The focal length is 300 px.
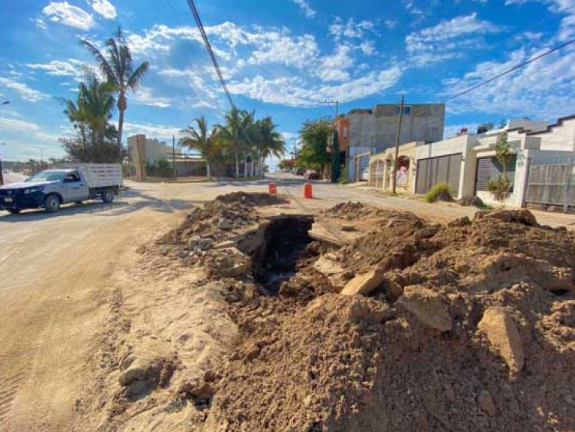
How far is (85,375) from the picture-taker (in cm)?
264

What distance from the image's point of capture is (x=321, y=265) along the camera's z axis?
6.00 meters

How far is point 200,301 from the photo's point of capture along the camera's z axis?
401 cm

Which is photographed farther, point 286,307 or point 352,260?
point 352,260

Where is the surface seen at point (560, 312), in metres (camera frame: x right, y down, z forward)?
(2.46, 0.87, 2.71)

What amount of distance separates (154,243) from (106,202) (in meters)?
10.5

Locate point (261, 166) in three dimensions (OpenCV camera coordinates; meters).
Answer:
(-4.97, -9.34, 57.43)

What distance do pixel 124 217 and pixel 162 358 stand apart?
9418 millimetres

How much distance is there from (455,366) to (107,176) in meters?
17.7

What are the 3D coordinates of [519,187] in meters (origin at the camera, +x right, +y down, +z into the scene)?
(11.31, -1.41, 14.66)

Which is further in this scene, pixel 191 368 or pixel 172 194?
pixel 172 194

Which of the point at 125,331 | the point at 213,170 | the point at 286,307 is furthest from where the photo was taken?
the point at 213,170

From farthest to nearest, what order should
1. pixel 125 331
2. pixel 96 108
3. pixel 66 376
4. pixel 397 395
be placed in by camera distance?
pixel 96 108, pixel 125 331, pixel 66 376, pixel 397 395

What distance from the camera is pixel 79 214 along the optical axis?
11.6 m

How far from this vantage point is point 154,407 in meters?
2.25

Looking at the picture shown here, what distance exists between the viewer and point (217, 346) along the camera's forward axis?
3.02 metres

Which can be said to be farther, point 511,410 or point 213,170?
point 213,170

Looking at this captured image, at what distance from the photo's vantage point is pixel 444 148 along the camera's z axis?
67.1 feet

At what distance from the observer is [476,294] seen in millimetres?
3005

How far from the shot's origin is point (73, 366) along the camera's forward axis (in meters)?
2.75

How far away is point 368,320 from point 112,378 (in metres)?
2.22

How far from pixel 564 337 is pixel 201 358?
10.2ft

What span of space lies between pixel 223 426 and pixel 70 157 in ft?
111
